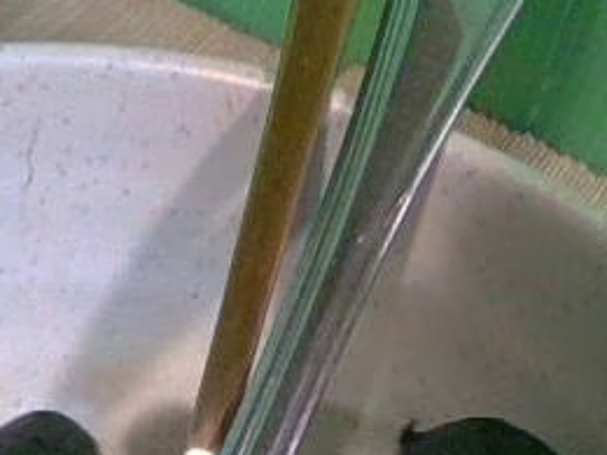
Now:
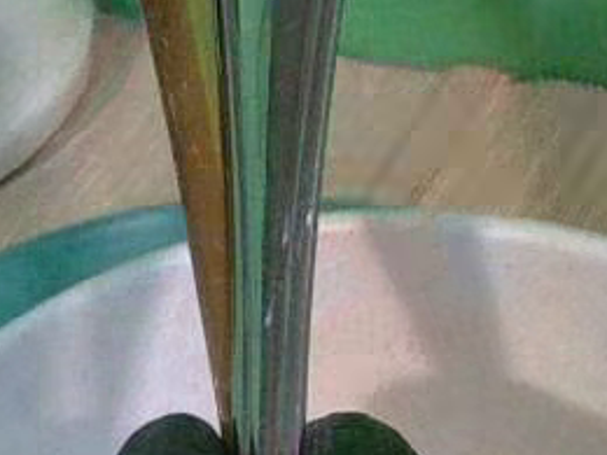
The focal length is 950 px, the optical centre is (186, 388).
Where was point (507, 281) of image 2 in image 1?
moved
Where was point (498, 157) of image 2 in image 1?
hidden
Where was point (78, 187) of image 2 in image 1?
out of view
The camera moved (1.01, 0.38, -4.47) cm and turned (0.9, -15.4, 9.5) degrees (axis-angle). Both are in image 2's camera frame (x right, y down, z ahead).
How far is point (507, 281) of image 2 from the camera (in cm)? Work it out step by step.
Same point in image 1: it moved, so can't triangulate
Estimated depth ≈ 12.3 cm
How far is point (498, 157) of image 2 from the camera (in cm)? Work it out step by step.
Same point in image 1: hidden, so can't triangulate
Estimated depth ≈ 22.0 cm
